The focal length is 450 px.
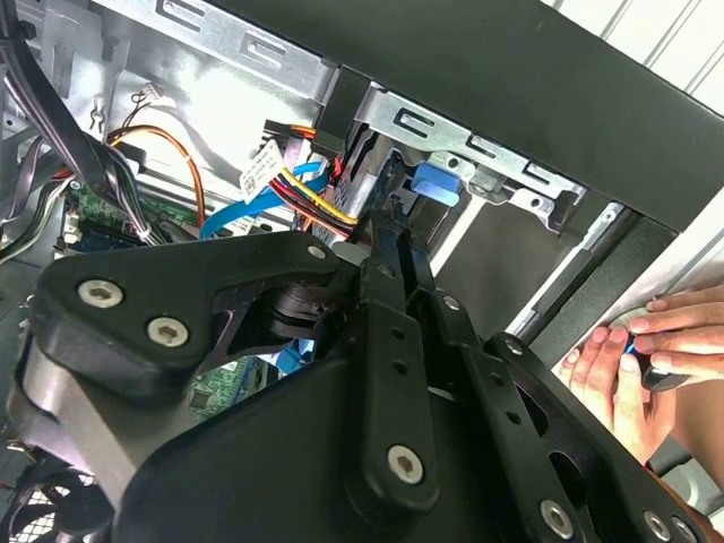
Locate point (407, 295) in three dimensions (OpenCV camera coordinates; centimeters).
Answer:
(1.4, 0.8, 13.5)

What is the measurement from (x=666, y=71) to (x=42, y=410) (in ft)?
1.225

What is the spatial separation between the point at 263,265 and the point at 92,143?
14.7cm

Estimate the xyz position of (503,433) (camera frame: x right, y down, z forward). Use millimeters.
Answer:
(25, 28, 77)

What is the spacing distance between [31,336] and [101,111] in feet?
0.661

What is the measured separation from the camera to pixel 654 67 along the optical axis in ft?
0.964

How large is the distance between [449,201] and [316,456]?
0.111 meters

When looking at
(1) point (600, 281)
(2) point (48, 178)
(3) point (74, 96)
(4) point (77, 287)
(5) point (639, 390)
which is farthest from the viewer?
(5) point (639, 390)

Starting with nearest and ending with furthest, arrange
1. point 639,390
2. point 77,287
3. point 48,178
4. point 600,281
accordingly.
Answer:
point 77,287
point 600,281
point 48,178
point 639,390

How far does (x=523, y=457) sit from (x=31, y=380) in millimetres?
79

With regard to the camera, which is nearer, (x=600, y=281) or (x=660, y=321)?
(x=600, y=281)

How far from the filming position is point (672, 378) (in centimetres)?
38.9

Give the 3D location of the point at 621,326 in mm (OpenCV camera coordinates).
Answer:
(241, 52, 409)

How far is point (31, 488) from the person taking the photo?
1.098 feet

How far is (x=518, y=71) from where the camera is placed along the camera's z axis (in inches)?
4.87

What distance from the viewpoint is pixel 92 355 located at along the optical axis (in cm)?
6.4

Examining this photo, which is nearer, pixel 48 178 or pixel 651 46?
pixel 48 178

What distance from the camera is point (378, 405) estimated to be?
7.0 cm

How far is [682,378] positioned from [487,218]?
0.270m

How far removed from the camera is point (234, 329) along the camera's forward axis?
98mm

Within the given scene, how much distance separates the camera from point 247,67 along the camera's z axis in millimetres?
122

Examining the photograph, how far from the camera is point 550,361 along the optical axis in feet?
0.610

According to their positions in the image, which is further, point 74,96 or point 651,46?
point 651,46
